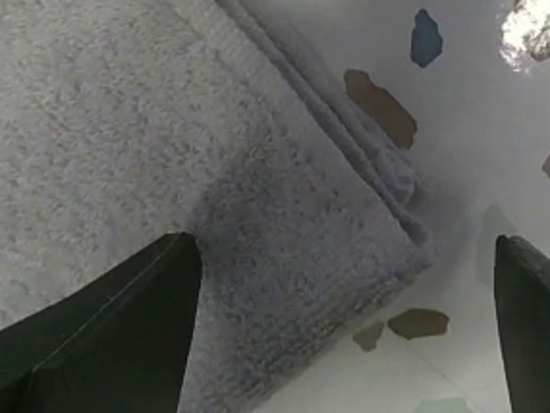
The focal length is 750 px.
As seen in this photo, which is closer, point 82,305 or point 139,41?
point 82,305

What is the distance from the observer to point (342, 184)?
0.150 m

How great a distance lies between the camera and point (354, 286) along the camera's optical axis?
15.4 centimetres

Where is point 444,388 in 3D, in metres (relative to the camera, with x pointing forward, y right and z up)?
(0.184, 0.041, -0.044)

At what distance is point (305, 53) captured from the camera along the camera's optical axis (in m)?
0.156

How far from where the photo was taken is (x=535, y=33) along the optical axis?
148mm

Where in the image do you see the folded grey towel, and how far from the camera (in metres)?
(8, 101), 0.152 metres

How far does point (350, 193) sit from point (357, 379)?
5.7cm

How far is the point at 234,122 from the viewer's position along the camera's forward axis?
15.0 cm

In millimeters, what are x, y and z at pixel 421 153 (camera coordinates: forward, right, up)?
(161, 32, 12)

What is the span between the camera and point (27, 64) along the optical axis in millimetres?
149

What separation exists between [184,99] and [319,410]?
0.086 meters

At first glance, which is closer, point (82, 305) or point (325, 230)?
point (82, 305)

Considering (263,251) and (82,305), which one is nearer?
(82,305)

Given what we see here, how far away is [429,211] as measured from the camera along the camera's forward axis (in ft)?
0.546

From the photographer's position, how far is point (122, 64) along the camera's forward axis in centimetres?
14.7

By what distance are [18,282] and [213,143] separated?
0.169 feet

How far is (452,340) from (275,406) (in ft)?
0.152
